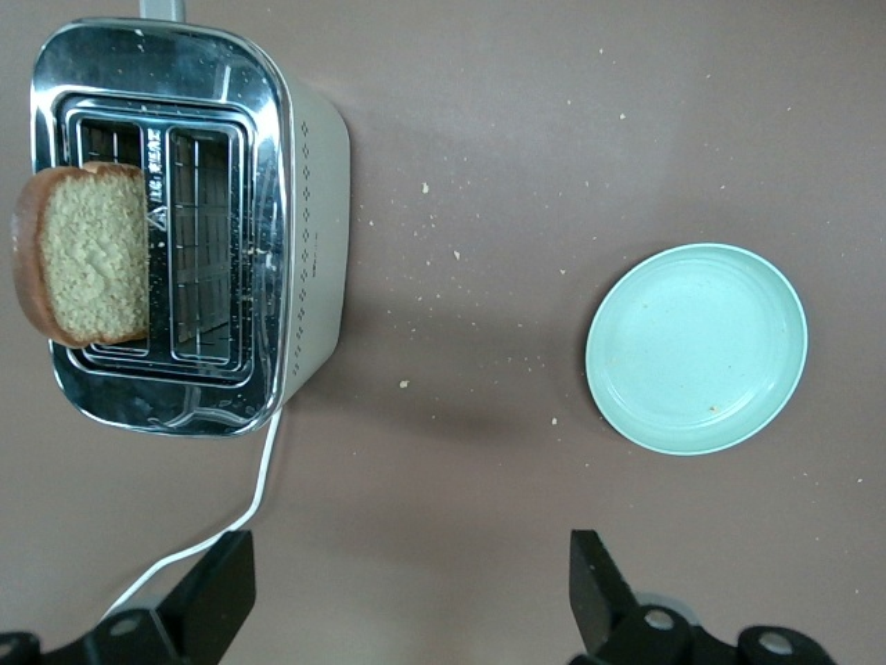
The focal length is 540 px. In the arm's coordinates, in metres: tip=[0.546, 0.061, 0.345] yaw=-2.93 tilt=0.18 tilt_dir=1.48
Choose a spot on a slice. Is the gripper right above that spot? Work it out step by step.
Slice: at (78, 218)
Spot straight below the gripper: (455, 310)
Offset right in the image ≈ -0.196 m
Offset up in the image ≈ 0.096 m
Image right, in the arm's axes = (cos(yaw), sin(yaw)) = (cos(-2.93), sin(-2.93)) = (-0.978, -0.210)
Image up, in the arm's axes = (-sin(yaw), cos(yaw)) = (0.210, -0.978)
Move = offset right * image right + offset up * image up = -0.196 * (-0.978, -0.210) + 0.096 * (0.210, -0.978) = (0.212, -0.053) m
Target = tip + move = (0.546, 0.061) + (0.212, -0.053) = (0.758, 0.008) m
Distance to move = sqrt(0.212^2 + (-0.053)^2) = 0.219 m
Lined up (within 0.02 m)? 0.219 >= 0.02, so no
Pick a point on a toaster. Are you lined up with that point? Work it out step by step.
Toaster: at (241, 151)
Spot straight below the gripper: (455, 310)
Offset right in the image ≈ -0.112 m
Offset up in the image ≈ 0.130 m
Image right, in the arm's axes = (cos(yaw), sin(yaw)) = (cos(-2.93), sin(-2.93)) = (-0.978, -0.210)
Image up, in the arm's axes = (-sin(yaw), cos(yaw)) = (0.210, -0.978)
Move = offset right * image right + offset up * image up = -0.112 * (-0.978, -0.210) + 0.130 * (0.210, -0.978) = (0.137, -0.104) m
Target = tip + move = (0.546, 0.061) + (0.137, -0.104) = (0.683, -0.043) m
Distance to move = sqrt(0.137^2 + (-0.104)^2) = 0.172 m
Lined up (within 0.02 m)? 0.172 >= 0.02, so no
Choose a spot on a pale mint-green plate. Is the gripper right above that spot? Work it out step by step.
Pale mint-green plate: at (697, 356)
Spot straight below the gripper: (455, 310)
Offset right in the image ≈ 0.227 m
Offset up in the image ≈ -0.048 m
Image right, in the arm's axes = (cos(yaw), sin(yaw)) = (cos(-2.93), sin(-2.93)) = (-0.978, -0.210)
Image up, in the arm's axes = (-sin(yaw), cos(yaw)) = (0.210, -0.978)
Move = offset right * image right + offset up * image up = 0.227 * (-0.978, -0.210) + (-0.048) * (0.210, -0.978) = (-0.232, -0.001) m
Target = tip + move = (0.546, 0.061) + (-0.232, -0.001) = (0.314, 0.060) m
Distance to move = sqrt((-0.232)^2 + (-0.001)^2) = 0.232 m
Lined up (within 0.02 m)? 0.232 >= 0.02, so no
